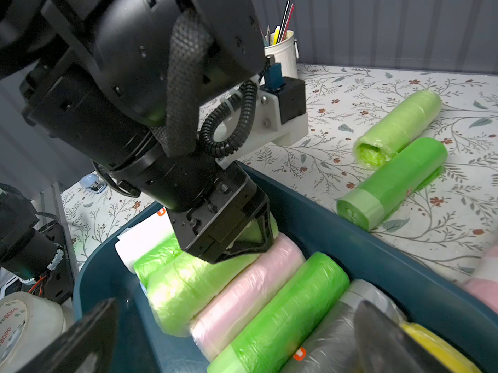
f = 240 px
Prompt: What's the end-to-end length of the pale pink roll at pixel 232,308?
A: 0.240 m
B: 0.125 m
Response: B

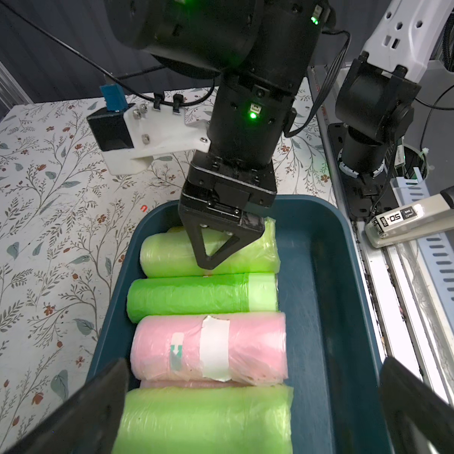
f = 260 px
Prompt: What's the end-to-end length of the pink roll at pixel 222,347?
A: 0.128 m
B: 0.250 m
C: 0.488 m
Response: A

